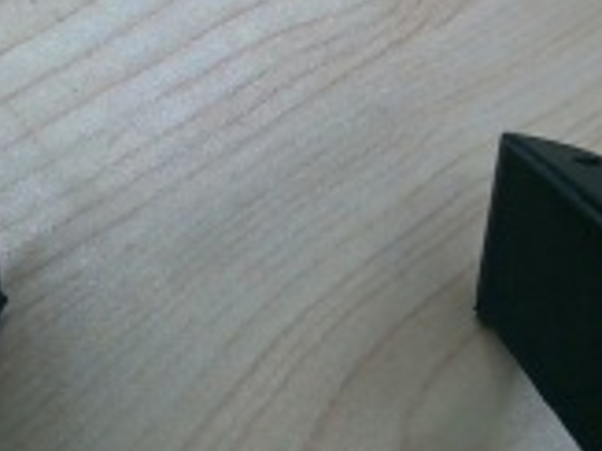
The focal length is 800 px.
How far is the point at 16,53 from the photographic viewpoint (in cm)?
11.8

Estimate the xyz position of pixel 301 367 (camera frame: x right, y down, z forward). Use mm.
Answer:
(0, 18, 105)

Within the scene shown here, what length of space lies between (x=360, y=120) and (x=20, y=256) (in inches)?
2.11

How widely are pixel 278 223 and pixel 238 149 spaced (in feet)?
0.043

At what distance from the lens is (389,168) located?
119 mm

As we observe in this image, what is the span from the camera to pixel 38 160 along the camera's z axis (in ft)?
0.366

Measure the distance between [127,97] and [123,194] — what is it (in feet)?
0.053

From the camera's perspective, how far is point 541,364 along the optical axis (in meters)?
0.088

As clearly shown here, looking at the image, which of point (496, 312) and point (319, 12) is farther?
point (319, 12)

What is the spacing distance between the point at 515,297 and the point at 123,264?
0.049m

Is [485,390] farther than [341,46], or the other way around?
[341,46]

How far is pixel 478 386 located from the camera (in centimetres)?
10.8

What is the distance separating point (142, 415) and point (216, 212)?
30 millimetres

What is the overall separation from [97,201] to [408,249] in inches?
1.72

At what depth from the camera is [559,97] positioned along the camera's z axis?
0.423 ft

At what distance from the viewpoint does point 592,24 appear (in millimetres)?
136

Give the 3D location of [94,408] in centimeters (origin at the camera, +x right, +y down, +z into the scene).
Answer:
(-2.6, 2.3, 9.9)

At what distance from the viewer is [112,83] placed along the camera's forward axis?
0.390 feet

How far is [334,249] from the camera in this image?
0.113m

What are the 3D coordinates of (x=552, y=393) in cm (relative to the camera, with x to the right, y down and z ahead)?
(2.5, 1.7, 8.7)
